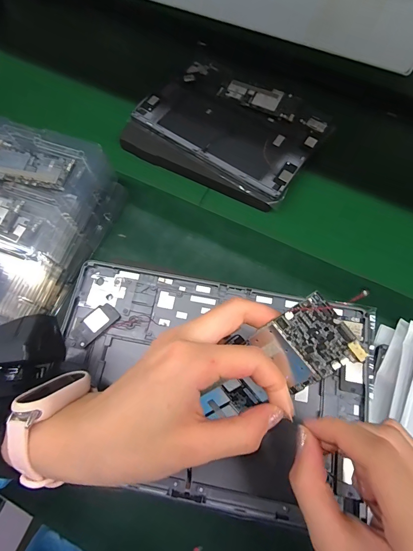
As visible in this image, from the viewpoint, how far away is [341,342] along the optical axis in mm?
168

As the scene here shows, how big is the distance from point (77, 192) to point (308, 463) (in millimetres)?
343

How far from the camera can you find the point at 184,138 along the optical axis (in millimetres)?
446

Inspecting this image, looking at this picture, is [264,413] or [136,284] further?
[136,284]

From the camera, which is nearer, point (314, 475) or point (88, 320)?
point (314, 475)

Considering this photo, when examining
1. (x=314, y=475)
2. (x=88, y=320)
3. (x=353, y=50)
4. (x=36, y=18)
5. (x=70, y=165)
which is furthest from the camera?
(x=36, y=18)

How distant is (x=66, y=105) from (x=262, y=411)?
35.47 inches

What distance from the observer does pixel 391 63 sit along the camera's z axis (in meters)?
0.417

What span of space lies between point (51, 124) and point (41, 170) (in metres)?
0.538

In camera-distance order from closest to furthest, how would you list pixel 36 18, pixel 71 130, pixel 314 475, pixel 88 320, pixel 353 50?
pixel 314 475 < pixel 88 320 < pixel 353 50 < pixel 36 18 < pixel 71 130

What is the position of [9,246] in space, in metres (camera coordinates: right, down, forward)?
(-0.220, -0.033, 0.346)

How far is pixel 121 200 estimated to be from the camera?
1.378 feet

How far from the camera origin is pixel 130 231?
41.3 centimetres

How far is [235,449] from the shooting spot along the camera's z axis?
0.153 meters

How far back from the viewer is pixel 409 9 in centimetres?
36.5

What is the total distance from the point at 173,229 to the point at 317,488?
327 mm

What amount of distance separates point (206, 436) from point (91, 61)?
921 mm

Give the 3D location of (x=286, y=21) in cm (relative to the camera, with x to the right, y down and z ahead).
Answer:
(11.6, -36.7, 44.8)

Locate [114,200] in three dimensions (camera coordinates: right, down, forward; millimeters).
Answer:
(-123, -101, 415)

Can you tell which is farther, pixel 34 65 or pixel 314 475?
pixel 34 65

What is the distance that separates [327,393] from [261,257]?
0.189 m

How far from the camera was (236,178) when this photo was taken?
0.423 m

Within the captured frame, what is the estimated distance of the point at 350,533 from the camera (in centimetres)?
14.1
